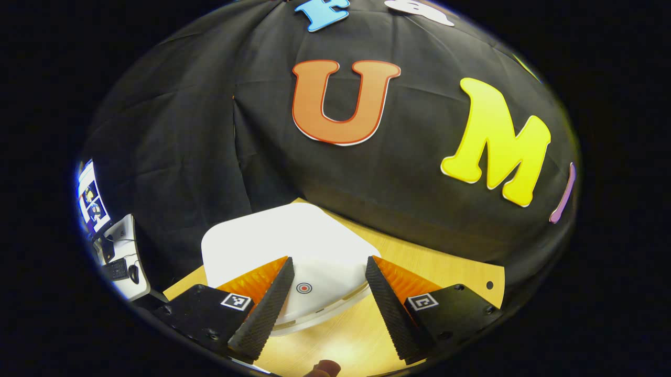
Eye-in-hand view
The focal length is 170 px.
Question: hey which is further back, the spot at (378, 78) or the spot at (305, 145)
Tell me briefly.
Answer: The spot at (305, 145) is further away.

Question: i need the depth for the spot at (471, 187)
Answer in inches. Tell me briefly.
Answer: 12.4 inches.

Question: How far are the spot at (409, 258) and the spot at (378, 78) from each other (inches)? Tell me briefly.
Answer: 24.5 inches

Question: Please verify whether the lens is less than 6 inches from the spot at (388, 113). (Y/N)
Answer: N.

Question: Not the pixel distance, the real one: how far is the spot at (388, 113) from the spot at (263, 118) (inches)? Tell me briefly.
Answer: 15.9 inches

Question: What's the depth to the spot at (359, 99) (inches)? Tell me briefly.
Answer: I'd say 13.8 inches.

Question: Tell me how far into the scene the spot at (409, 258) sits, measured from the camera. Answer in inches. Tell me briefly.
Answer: About 19.5 inches.

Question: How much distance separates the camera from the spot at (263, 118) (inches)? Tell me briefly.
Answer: About 19.0 inches.

